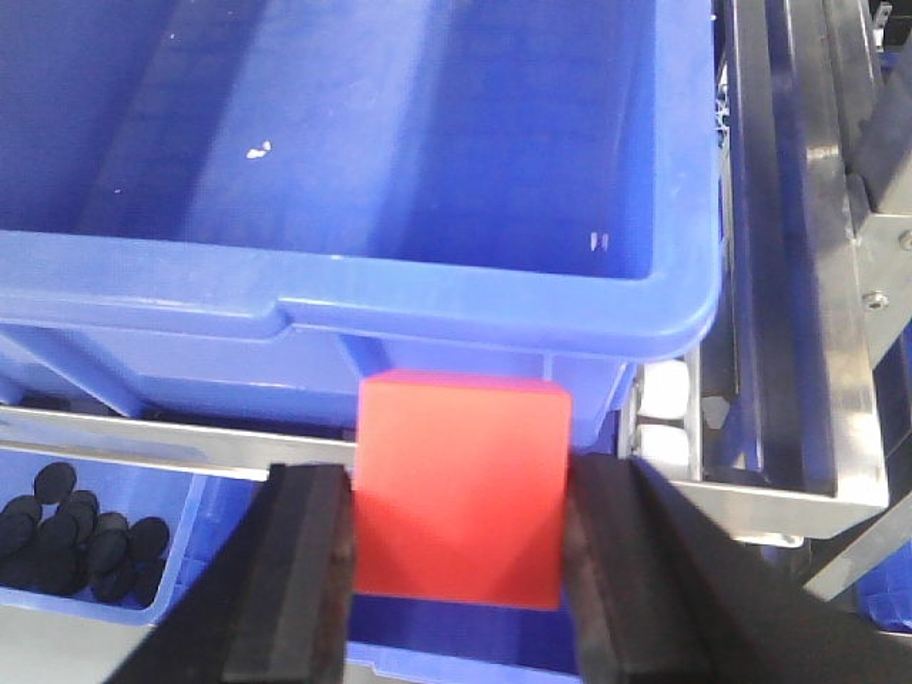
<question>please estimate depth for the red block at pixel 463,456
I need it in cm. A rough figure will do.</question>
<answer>11</answer>
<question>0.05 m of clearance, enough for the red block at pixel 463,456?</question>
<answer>Yes.</answer>
